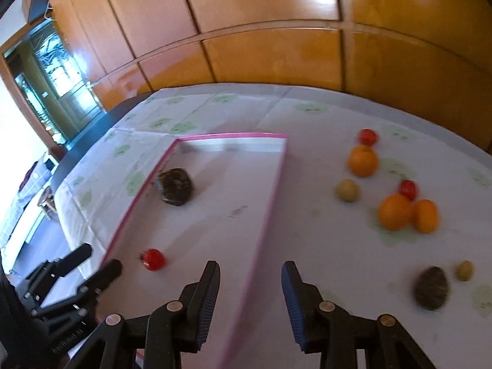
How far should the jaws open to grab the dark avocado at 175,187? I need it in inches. 1.8
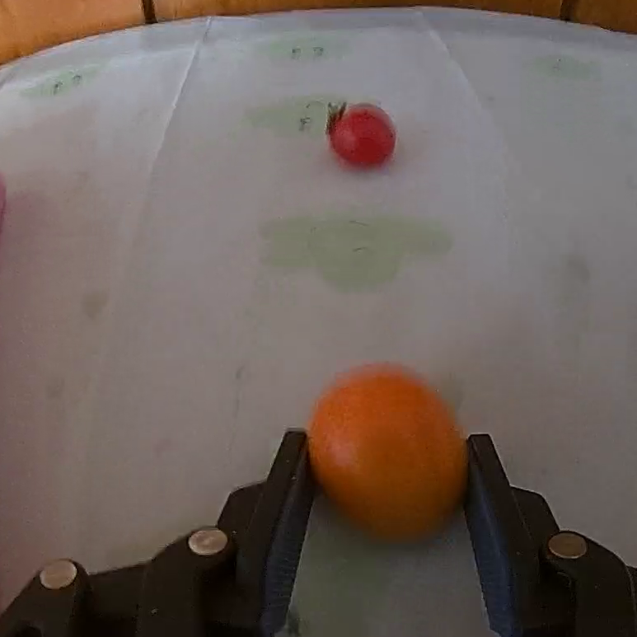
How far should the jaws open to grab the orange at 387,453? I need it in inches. 1.5
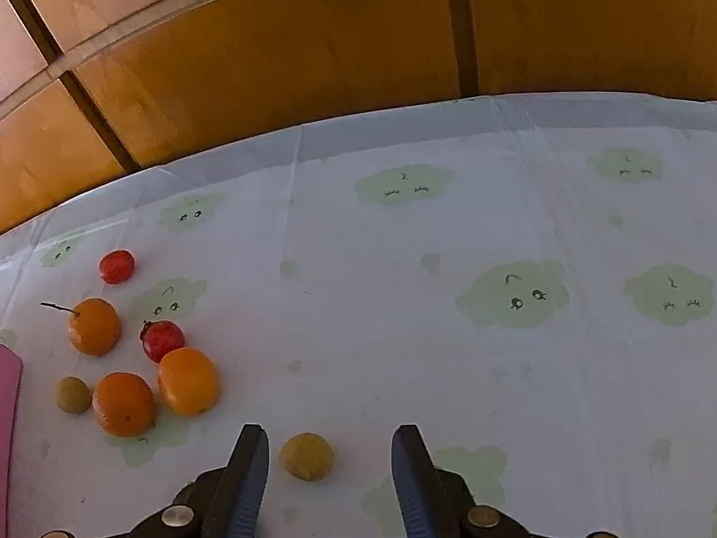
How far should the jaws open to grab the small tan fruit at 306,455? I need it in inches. 1.0
